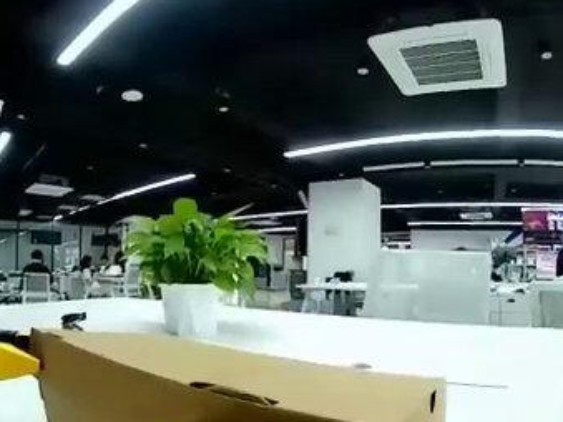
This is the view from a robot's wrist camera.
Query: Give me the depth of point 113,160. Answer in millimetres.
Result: 4563 mm
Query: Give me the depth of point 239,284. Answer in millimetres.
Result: 846 mm
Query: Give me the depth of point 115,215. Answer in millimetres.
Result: 5417 mm
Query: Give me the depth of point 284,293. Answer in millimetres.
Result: 5325 mm
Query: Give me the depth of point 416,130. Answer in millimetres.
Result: 3782 mm
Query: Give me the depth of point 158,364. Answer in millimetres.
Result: 147 mm
